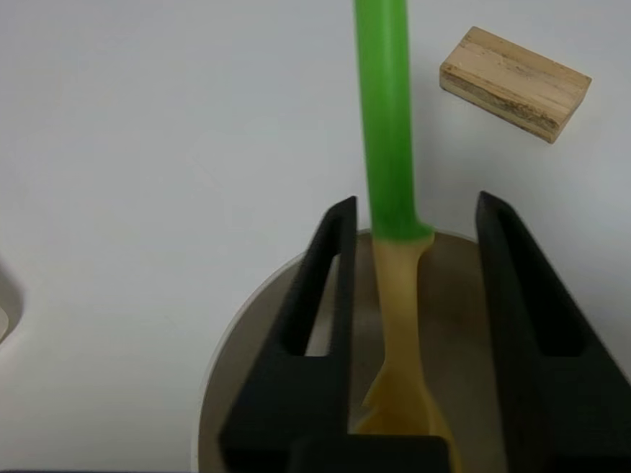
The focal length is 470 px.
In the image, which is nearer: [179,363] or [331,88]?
[179,363]

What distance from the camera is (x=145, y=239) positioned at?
23.6 centimetres

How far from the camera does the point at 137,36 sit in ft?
0.970

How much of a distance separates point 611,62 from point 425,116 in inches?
4.11

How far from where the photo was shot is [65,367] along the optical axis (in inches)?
8.53

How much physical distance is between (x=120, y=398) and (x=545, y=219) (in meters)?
0.200

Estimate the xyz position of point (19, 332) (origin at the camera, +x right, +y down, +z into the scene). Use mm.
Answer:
(-130, 43, 226)

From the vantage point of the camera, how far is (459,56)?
0.224m

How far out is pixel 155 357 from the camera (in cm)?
21.1

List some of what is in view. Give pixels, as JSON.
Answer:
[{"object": "bowl", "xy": [457, 307]}, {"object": "spoon", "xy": [385, 113]}]

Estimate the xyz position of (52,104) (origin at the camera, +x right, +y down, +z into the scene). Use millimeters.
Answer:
(-147, -75, 283)

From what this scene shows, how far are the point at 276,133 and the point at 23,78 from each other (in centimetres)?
16.1

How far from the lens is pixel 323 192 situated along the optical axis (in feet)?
0.754

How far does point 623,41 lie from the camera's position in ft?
0.766

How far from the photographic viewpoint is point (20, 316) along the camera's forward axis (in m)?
0.229

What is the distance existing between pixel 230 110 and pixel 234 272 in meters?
0.093

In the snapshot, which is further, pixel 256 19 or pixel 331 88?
pixel 256 19

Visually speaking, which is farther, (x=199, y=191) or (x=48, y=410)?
(x=199, y=191)
